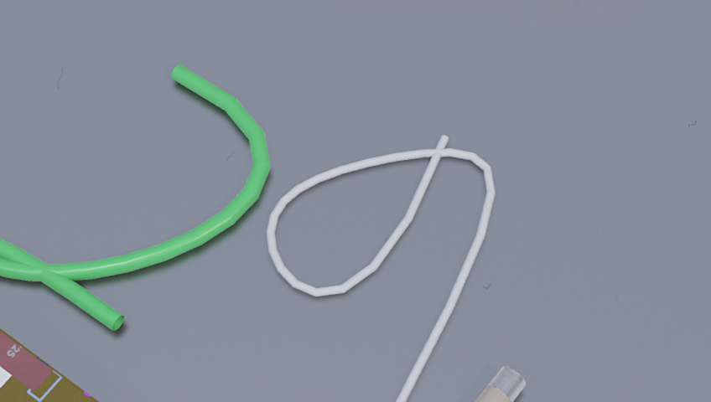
How much farther point (435, 64) is than the battery at (503, 387) from the camera: 82mm.
The distance of the battery at (503, 387) from point (438, 147) is about 107mm.
Looking through the camera, point (339, 153) is about 569mm away.
Point (334, 175) has a depth from the camera of 562mm.
Along the camera's viewing axis, point (438, 147) is 566mm out.
From where the picture was taken, point (179, 64) is about 584mm away.
Point (35, 262) lies at roughly 540mm from the camera.
The actual distance between point (46, 267) and point (334, 175) is close to 116mm.
